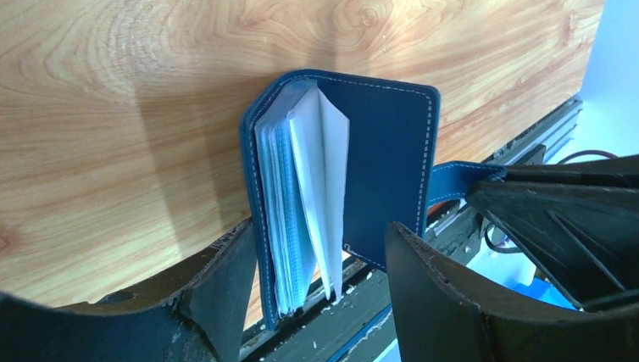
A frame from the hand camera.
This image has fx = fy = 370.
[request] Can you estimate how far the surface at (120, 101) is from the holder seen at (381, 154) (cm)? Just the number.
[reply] 10.6
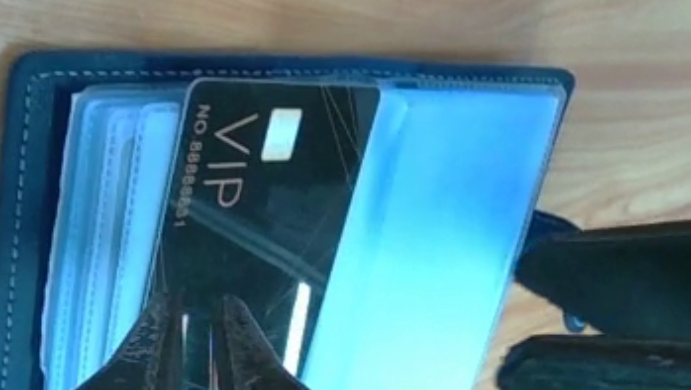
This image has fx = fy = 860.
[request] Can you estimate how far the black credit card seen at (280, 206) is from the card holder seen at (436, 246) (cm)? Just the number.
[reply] 5.6
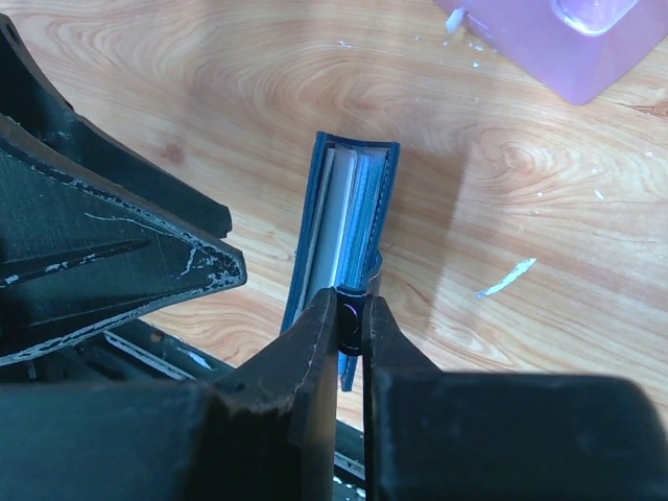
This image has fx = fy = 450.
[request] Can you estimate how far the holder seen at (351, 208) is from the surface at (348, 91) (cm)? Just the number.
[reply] 9.1
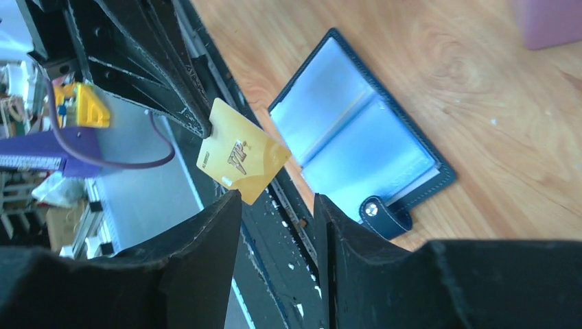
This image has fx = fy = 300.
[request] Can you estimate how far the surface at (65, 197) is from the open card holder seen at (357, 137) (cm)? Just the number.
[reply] 340.2
